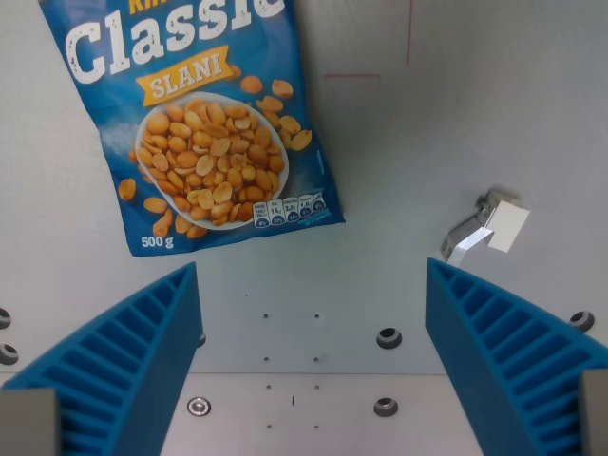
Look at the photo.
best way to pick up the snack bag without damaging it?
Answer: Pinch it gently by a flat edge or corner so the bag doesn't burst or get crushed.
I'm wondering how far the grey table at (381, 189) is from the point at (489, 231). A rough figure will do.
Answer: 0.06 m or so.
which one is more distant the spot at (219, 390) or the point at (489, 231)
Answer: The spot at (219, 390), I'd say.
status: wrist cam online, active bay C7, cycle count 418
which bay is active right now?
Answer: The active bay is C7.
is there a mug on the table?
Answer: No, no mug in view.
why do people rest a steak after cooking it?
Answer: Resting lets the juices settle back into the meat so less runs out when you cut it.
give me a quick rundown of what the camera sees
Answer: A grey work surface with a blue bag of peanuts lying at the upper left and a small white and shiny metallic object on the right. Two blue gripper fingers come in from the lower left and right. There are several holes or round fittings in the surface near the bottom.
